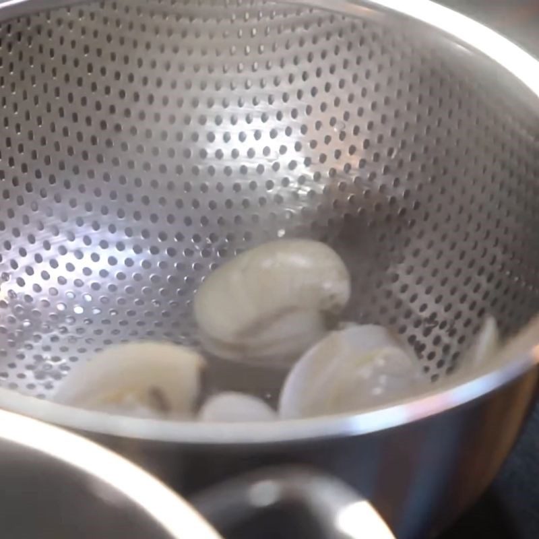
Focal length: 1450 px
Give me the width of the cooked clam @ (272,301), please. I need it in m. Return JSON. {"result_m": 0.050}
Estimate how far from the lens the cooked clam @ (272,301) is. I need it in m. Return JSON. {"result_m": 0.455}
